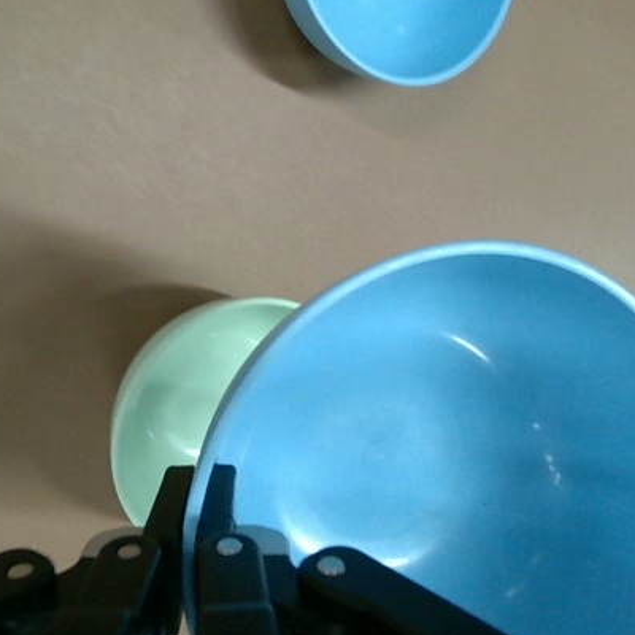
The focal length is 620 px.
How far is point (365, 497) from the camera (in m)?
0.173
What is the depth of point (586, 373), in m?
0.154
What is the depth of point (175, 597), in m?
0.123
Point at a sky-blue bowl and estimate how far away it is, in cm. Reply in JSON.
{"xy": [469, 437], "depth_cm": 17.2}
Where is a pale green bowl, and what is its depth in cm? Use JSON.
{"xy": [177, 396], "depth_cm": 31.9}
